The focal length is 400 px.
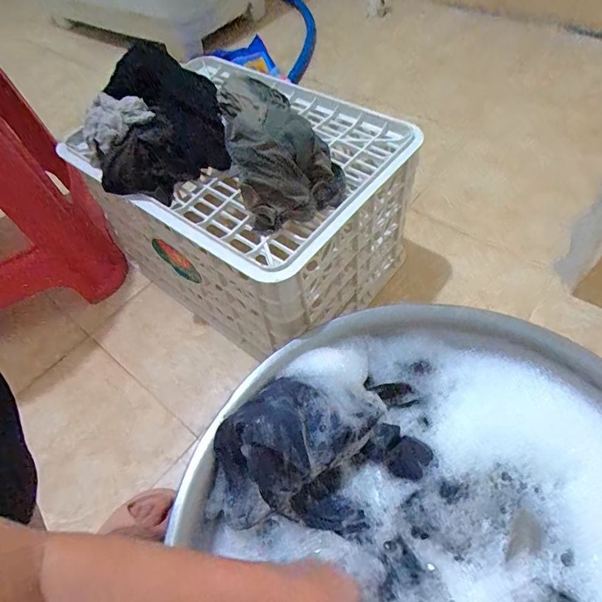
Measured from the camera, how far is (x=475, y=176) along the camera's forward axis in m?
0.848

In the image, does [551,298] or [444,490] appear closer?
[444,490]

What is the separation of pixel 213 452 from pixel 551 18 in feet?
4.697

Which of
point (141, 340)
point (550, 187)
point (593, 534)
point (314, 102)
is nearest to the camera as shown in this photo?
point (593, 534)

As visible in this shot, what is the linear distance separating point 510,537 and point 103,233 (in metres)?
0.816

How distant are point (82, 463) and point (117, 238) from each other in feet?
1.371

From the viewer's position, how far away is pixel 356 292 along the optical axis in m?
0.666

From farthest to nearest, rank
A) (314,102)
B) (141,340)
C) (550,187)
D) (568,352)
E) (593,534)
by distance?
(550,187)
(141,340)
(314,102)
(568,352)
(593,534)

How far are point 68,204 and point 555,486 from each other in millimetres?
874

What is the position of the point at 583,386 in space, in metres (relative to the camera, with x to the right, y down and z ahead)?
(0.326, 0.099, 0.465)

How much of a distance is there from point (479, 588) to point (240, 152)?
0.511m

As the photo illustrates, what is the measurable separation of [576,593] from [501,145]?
0.823 m

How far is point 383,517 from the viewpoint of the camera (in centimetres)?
43.3

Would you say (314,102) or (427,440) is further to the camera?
(314,102)

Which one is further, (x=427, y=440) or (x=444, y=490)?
(x=427, y=440)

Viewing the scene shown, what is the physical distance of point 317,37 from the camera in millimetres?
1157

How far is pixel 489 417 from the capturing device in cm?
47.9

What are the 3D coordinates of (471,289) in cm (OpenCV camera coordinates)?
(30.0, -2.1, 71.0)

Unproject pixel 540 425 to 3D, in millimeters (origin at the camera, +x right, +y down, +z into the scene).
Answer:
(274, 143, 461)

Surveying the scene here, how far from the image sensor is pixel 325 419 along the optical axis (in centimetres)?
42.2

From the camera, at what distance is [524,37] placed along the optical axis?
3.651 feet

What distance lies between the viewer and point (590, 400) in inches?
18.03

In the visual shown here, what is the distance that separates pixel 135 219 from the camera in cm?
68.5
